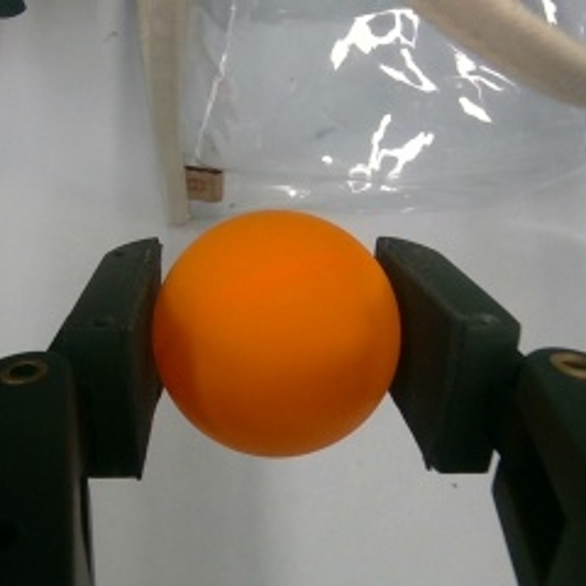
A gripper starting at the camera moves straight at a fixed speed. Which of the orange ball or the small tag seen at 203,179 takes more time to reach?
the small tag
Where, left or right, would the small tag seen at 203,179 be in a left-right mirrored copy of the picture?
right
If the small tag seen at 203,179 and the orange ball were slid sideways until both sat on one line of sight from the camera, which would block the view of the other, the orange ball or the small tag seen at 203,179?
the orange ball
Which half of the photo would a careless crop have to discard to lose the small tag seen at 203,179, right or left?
left
